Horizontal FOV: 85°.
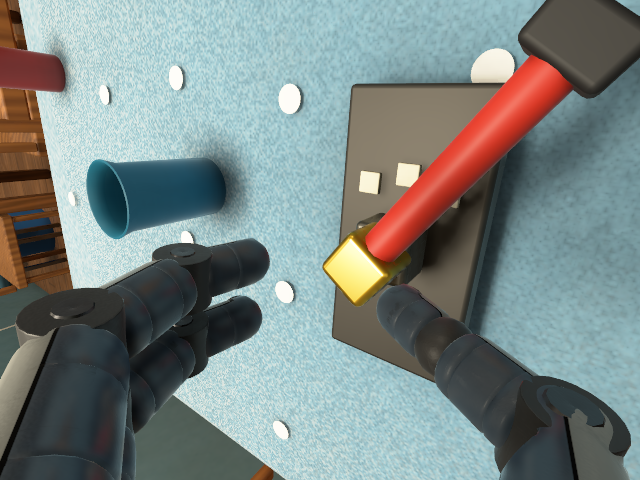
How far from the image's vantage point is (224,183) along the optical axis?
0.400 m

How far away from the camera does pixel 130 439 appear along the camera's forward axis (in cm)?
7.4

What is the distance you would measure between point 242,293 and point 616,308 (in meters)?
0.358

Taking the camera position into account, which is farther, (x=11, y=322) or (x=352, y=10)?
(x=11, y=322)

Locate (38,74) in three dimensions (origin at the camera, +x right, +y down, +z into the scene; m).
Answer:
(-0.424, -0.249, 0.525)

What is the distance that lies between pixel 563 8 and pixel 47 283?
4044 mm

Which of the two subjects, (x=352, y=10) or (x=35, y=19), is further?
(x=35, y=19)

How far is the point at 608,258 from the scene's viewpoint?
0.221 meters

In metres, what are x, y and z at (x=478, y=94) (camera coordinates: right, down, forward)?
(0.096, -0.088, 0.211)

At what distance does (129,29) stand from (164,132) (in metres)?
0.133

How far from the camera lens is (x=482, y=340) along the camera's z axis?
9.4 cm

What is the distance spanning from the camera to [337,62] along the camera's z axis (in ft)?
0.958

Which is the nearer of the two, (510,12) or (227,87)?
(510,12)

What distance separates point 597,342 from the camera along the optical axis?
0.235 m

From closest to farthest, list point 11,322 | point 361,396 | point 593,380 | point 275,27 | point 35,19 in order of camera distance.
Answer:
1. point 593,380
2. point 275,27
3. point 361,396
4. point 35,19
5. point 11,322

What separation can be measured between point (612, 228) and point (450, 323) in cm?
18.6

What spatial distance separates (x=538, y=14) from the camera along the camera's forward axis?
5.07 inches

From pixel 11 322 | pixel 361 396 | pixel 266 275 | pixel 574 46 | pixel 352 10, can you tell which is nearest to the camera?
pixel 574 46

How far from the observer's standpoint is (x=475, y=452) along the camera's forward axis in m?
0.306

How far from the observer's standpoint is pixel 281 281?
1.268 feet

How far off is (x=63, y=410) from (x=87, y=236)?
728 mm

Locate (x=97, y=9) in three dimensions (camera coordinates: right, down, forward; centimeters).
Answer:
(-29.7, -30.8, 46.5)

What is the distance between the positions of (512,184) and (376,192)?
0.093 meters
